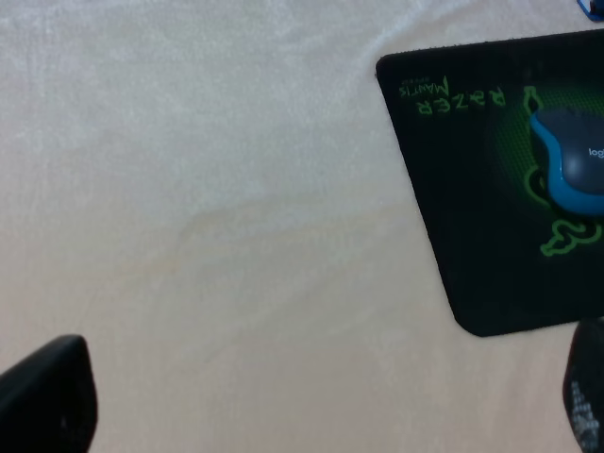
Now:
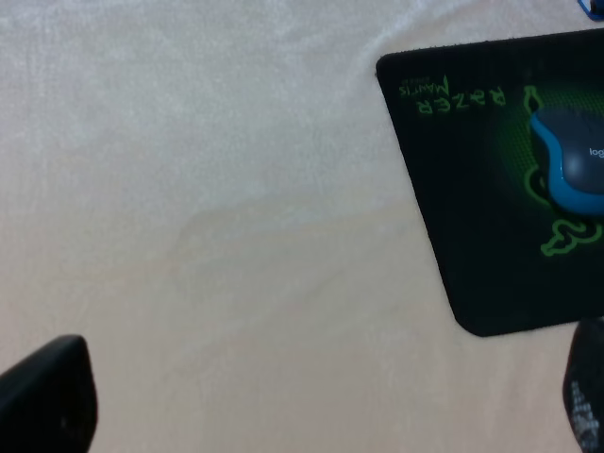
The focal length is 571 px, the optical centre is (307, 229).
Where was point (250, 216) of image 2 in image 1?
[250, 217]
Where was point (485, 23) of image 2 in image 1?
[485, 23]
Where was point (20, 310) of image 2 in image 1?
[21, 311]
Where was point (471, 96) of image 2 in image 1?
[471, 97]
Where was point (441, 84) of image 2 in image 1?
[440, 84]
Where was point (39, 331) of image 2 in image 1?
[40, 332]
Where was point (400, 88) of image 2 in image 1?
[400, 88]
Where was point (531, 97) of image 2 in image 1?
[531, 98]
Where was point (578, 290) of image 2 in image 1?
[578, 290]
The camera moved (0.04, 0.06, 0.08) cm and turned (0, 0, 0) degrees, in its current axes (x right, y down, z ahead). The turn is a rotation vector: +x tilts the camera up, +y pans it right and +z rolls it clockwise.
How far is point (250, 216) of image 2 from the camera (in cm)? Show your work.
In image 1: (250, 217)
Lens distortion: small
Corrected for the turn = (250, 217) rotated by (0, 0, 0) degrees = (250, 217)
Shift in y = 217 - 216 = 1 px, too small to triangulate
Estimated depth ≈ 39.7 cm
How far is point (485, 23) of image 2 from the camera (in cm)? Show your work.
In image 1: (485, 23)
Lens distortion: small
Corrected for the turn = (485, 23) rotated by (0, 0, 0) degrees = (485, 23)
Shift in x = 485 - 485 = 0 px, too small to triangulate
Estimated depth ≈ 50.1 cm
